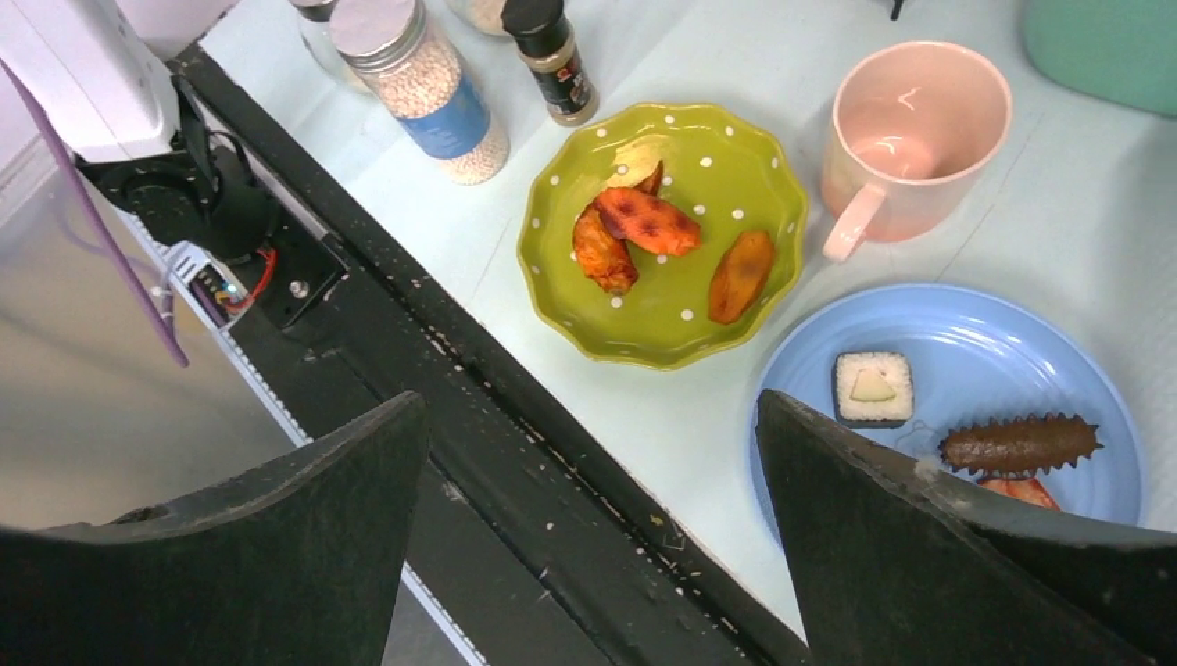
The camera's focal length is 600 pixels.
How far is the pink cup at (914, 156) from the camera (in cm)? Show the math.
True span ≈ 11.1 cm
Endpoints: (900, 241), (934, 42)
Apparent span = √((934 - 900)² + (241 - 42)²) = 202 px
Depth = focal length · true span / apparent span = 600 · 11.1 / 202 = 33.0 cm
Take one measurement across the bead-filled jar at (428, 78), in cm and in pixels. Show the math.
True span ≈ 5.7 cm
Endpoints: (388, 108), (460, 55)
Apparent span = √((460 - 388)² + (108 - 55)²) = 89 px
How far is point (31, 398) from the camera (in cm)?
52.5
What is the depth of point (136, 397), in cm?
49.8
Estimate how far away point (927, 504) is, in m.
0.078
